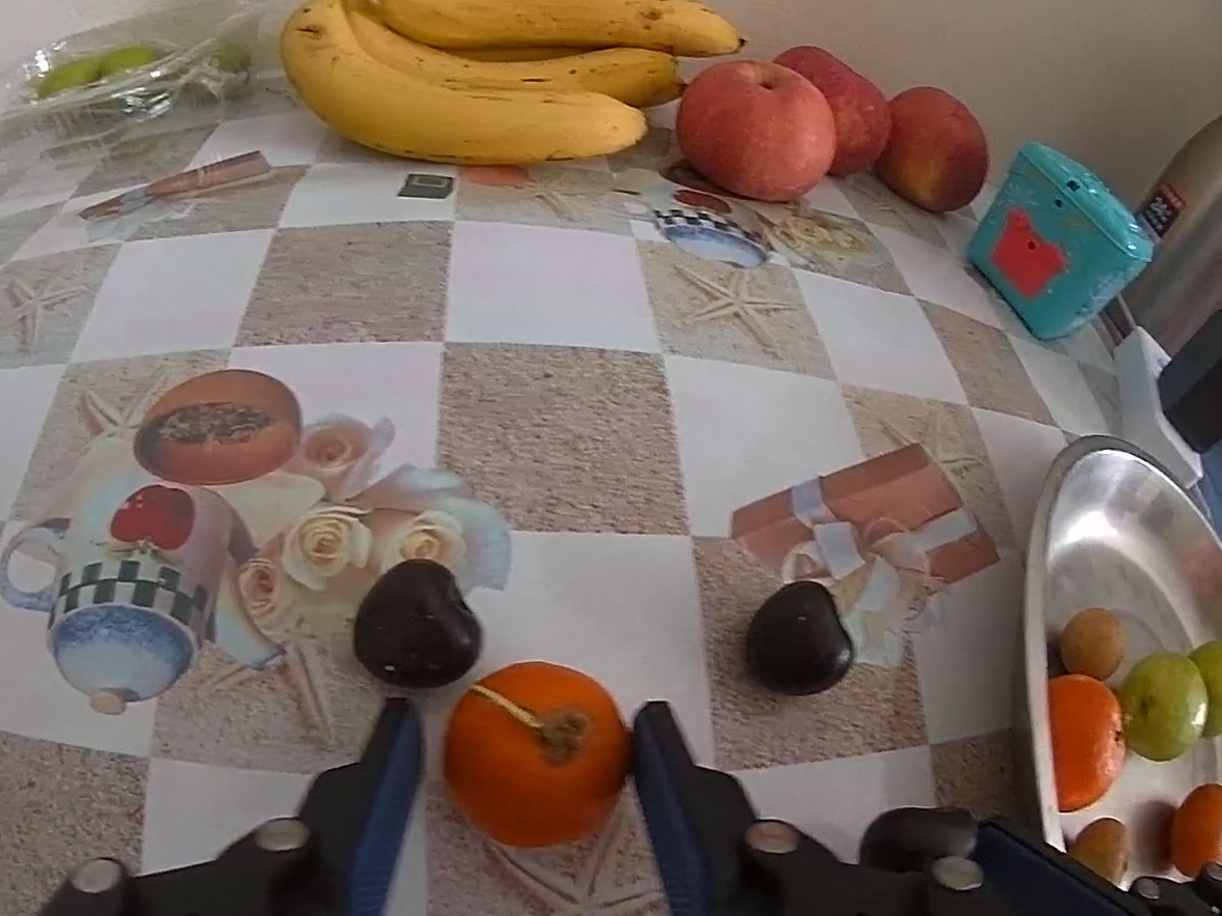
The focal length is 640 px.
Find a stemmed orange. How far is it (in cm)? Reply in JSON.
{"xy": [540, 756], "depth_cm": 10.8}
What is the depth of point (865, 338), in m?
0.208
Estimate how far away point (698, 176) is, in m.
0.252
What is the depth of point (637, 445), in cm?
17.3
